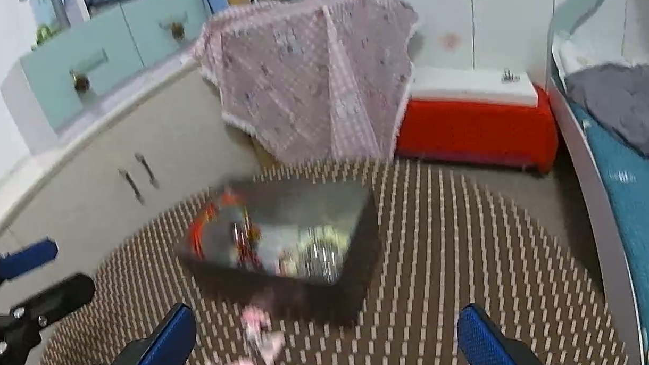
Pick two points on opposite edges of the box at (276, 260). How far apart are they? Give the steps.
True size ≈ 10.7 cm
Opposite edges: (269, 313), (288, 180)
Size in pixels = √((288 − 269)² + (313 − 180)²) = 134 px
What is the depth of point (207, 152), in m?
1.055
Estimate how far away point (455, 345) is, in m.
0.202
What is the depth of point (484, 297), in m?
0.222
